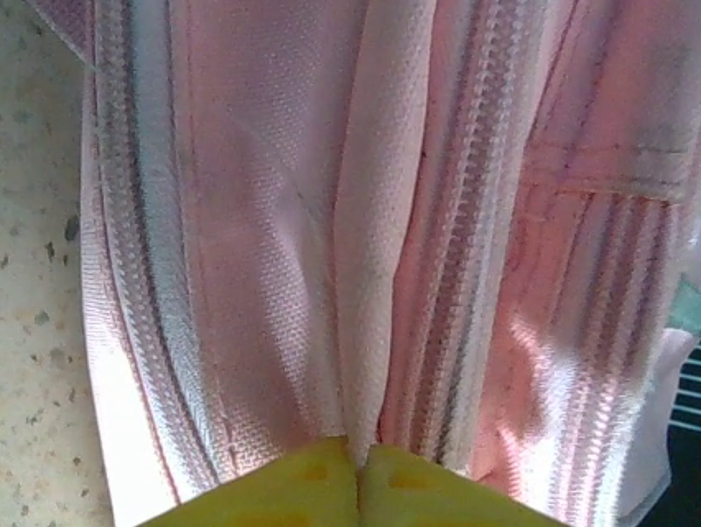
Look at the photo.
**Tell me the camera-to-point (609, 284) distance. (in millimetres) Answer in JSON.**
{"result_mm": 113}

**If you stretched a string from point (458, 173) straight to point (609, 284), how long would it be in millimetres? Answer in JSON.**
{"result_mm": 45}

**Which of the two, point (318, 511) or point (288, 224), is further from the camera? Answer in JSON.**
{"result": "point (288, 224)"}

